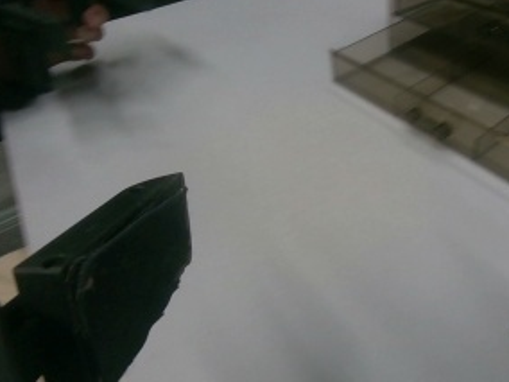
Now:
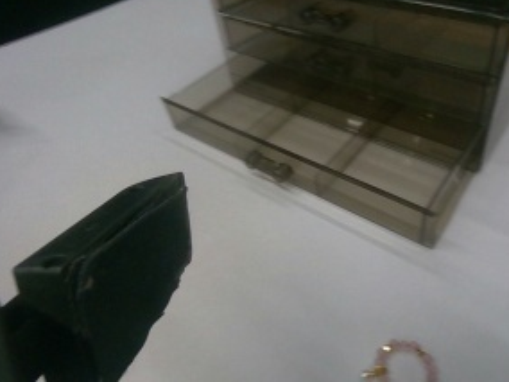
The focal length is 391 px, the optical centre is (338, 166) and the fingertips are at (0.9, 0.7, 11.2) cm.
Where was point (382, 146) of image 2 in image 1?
out of view
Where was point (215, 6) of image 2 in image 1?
out of view
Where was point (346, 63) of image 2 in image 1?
out of view
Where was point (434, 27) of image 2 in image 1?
out of view
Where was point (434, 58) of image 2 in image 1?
out of view
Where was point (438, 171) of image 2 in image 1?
out of view
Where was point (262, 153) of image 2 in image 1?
[423, 111]
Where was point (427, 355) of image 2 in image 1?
out of view
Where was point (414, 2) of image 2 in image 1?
out of view
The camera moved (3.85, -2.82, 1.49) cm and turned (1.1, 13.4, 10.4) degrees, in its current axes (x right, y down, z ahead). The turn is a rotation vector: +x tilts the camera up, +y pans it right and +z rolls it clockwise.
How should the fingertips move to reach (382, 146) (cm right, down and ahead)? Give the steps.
Match in image 1: out of view, so can't triangulate
Estimated depth ≈ 28.6 cm
Right of the camera = (x − centre x) × depth ÷ focal length = (382 − 338) × 28.6 ÷ 391 = 3.2 cm
Down from the camera = (y − centre y) × depth ÷ focal length = (146 − 166) × 28.6 ÷ 391 = -1.5 cm
Offset = (right, down, depth) − fingertips = (3.2, -1.5, 28.6) − (0.9, 0.7, 11.2) = (2.3, -2.2, 17.4) cm
Between the fingers? no
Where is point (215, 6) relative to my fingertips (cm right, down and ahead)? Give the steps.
Match in image 1: out of view, so can't triangulate
Estimated depth ≈ 31.7 cm
Right of the camera = (x − centre x) × depth ÷ focal length = (215 − 338) × 31.7 ÷ 391 = -10.0 cm
Down from the camera = (y − centre y) × depth ÷ focal length = (6 − 166) × 31.7 ÷ 391 = -13.0 cm
Offset = (right, down, depth) − fingertips = (-10.0, -13.0, 31.7) − (0.9, 0.7, 11.2) = (-10.9, -13.7, 20.5) cm
Between the fingers? no
